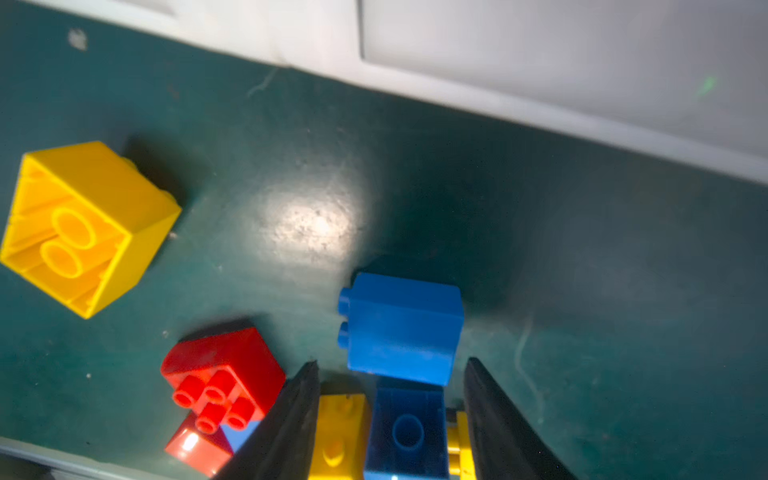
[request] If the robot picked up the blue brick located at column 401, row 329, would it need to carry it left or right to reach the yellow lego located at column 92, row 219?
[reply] Left
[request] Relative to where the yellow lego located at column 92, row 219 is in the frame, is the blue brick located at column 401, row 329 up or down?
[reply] Down
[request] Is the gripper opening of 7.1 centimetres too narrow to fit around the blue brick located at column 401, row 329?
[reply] No
